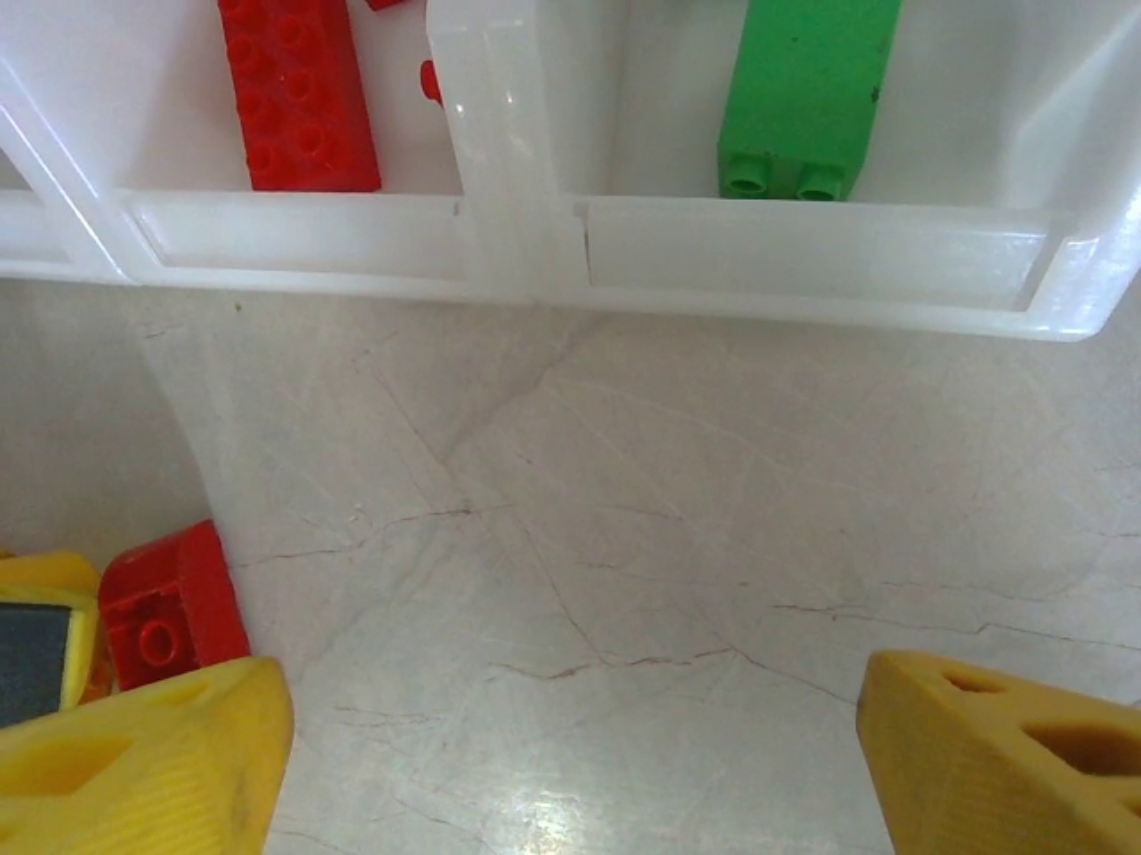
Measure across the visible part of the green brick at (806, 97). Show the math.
Actual span ≈ 3.1 cm
Edge pixels: (732, 81), (875, 112)
Span in pixels = √((875 − 732)² + (112 − 81)²) = 146 px
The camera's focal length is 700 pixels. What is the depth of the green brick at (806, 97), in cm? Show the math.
Depth = focal length × actual span ÷ span in pixels = 700 × 3.1 ÷ 146 = 14.9 cm
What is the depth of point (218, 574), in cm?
21.7
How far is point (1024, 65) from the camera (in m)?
0.167
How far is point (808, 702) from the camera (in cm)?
18.0
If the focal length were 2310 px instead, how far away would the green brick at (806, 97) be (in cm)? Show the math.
Depth = focal length × actual span ÷ span in pixels = 2310 × 3.1 ÷ 146 = 49.0 cm
